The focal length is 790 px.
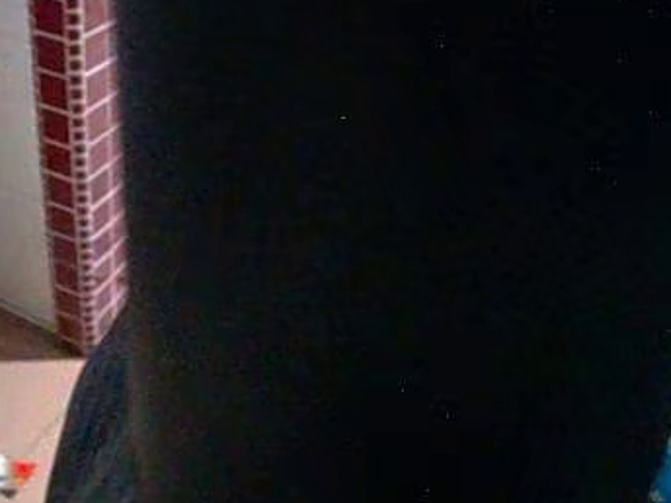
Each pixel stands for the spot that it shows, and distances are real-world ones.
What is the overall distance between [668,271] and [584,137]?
13 millimetres

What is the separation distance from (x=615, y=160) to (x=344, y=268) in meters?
0.022

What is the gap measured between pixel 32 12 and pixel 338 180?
0.881 metres

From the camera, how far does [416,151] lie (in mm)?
62

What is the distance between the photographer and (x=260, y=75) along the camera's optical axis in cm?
6.0

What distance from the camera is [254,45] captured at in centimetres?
5.9

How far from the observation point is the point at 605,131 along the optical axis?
62 mm

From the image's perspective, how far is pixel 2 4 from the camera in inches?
34.25

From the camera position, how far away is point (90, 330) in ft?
3.622

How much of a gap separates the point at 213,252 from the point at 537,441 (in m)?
0.031

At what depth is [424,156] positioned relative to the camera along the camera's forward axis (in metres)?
0.062

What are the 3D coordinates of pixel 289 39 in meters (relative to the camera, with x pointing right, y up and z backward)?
(-0.003, 0.016, -0.059)

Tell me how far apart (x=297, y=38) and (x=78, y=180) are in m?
0.947

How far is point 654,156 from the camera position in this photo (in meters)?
0.063

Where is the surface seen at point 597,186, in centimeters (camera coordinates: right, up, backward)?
(2.0, 0.5, -6.4)

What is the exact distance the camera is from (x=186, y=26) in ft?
0.195

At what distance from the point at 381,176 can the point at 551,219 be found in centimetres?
1.4

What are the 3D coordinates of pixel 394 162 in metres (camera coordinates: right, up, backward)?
(0.004, 0.007, -0.062)
